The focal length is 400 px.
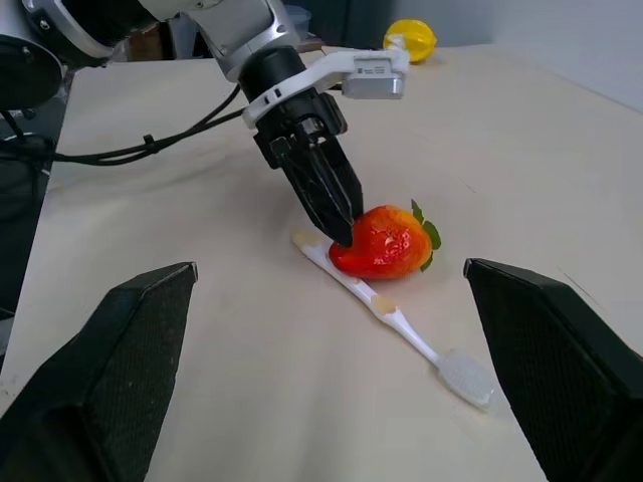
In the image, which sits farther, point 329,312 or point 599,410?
point 329,312

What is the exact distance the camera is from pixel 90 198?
341 mm

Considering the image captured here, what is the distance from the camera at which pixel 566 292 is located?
73 mm

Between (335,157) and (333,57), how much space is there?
0.06 meters

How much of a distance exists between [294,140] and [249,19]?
0.267 ft

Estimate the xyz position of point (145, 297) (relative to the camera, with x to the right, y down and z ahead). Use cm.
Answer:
(-3.2, 1.1, 7.3)

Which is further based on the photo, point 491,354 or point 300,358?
point 300,358

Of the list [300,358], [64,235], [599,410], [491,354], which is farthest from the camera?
[64,235]

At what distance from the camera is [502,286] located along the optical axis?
3.33 inches

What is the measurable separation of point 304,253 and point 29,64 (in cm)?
22.5

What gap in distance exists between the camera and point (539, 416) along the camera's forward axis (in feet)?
0.24

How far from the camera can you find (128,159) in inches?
14.62

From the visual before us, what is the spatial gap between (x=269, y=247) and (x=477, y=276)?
0.22 m

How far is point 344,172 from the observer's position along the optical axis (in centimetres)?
28.1

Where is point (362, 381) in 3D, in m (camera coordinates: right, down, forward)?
(0.027, 0.083, 0.230)

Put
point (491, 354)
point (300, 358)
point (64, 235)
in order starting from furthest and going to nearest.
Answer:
point (64, 235)
point (300, 358)
point (491, 354)

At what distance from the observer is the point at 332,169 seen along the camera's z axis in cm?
26.3

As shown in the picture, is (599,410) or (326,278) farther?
(326,278)

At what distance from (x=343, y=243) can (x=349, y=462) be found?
0.13 meters

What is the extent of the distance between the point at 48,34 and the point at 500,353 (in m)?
0.32

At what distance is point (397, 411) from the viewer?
217 millimetres

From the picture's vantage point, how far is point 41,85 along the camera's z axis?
275mm

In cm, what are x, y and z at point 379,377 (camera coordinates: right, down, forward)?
(3.8, 8.2, 23.3)
